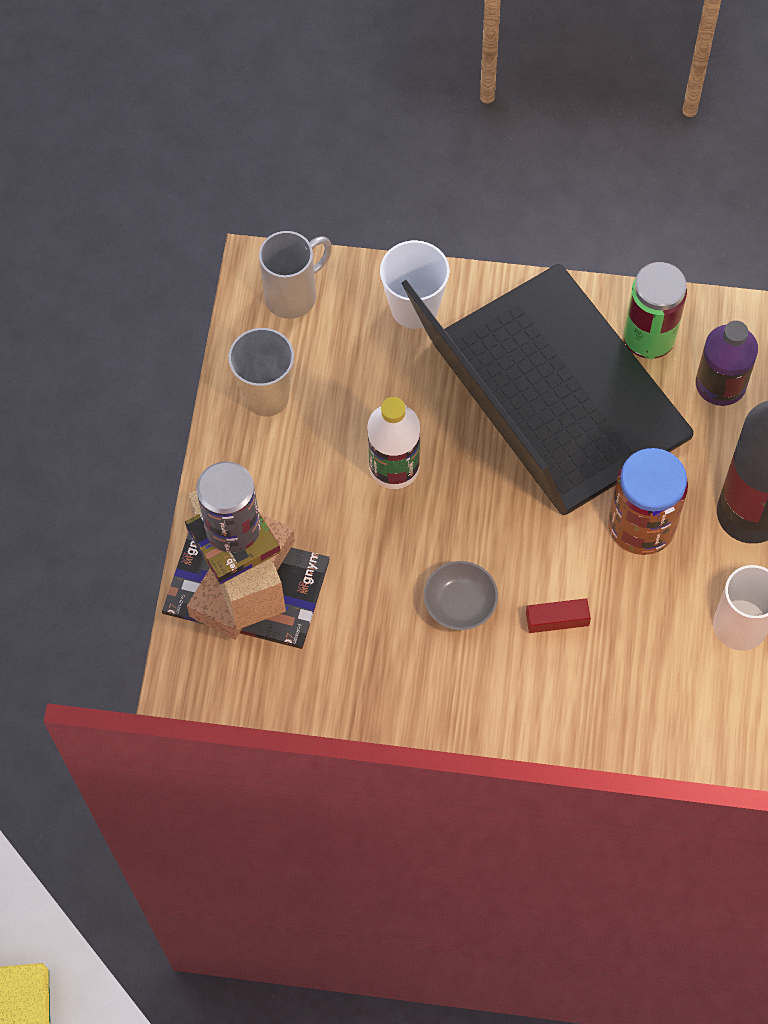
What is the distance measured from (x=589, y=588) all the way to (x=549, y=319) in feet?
1.268

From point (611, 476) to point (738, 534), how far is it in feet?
0.587

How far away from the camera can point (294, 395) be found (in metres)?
2.720

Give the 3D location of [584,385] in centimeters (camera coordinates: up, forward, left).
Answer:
(16.7, 270.7, -26.5)

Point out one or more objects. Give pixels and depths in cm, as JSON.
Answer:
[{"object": "block", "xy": [558, 615], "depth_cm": 255.8}, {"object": "can", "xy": [228, 506], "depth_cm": 233.5}]

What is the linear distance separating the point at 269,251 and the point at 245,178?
1110 mm

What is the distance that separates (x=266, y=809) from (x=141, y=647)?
118.8cm

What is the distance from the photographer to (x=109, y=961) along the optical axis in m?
3.202

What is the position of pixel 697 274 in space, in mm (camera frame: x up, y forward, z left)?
(428, 3694, -565)

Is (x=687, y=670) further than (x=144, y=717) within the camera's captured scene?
Yes

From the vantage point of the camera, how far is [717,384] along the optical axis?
2.657 m

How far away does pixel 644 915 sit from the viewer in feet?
8.126

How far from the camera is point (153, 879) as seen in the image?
8.677 ft

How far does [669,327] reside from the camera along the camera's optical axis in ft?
8.722

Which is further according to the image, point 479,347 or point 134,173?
point 134,173

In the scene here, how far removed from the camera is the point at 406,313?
2710 mm

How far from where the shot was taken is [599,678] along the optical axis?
2.553 meters
